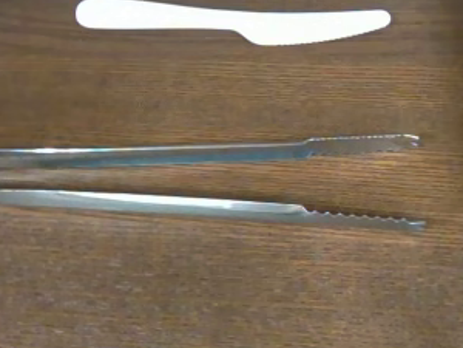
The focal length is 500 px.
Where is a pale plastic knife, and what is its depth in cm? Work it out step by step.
Location: (108, 13)
Endpoints: (76, 16), (375, 30)
Apparent size = √((375 − 76)² + (30 − 16)²) = 299 px
Physical size ≈ 17.1 cm
Distance = focal length × physical size ÷ apparent size = 500 × 17.1 ÷ 299 = 28.6 cm
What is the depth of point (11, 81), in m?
0.270
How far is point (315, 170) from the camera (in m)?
0.226
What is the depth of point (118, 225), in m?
0.224
